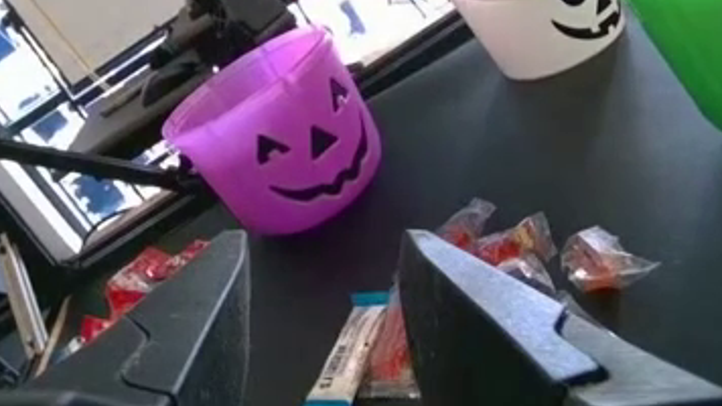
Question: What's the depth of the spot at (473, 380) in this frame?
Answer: ~0.082 m

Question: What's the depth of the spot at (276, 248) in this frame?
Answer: ~0.585 m

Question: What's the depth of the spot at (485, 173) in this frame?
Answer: ~0.509 m

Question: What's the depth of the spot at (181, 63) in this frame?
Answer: ~1.263 m

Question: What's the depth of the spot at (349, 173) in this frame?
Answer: ~0.553 m

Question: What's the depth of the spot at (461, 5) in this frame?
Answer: ~0.591 m

